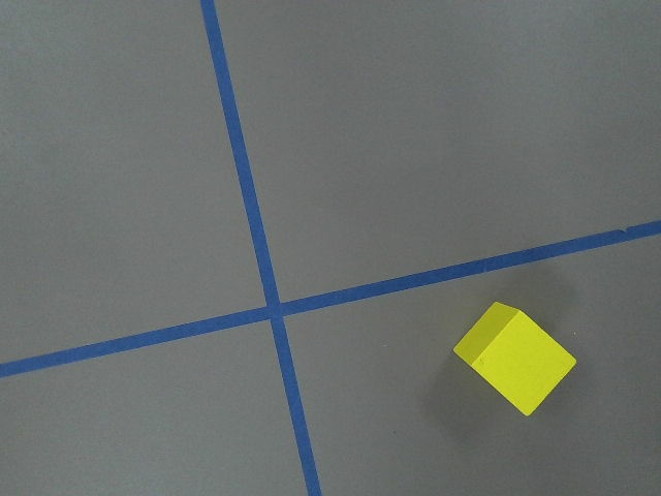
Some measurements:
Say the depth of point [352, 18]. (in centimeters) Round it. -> 35
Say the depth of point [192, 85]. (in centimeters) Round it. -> 35
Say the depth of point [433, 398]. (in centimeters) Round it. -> 36
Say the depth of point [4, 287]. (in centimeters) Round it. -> 35
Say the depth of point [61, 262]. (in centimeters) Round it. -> 35
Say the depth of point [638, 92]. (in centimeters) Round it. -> 35
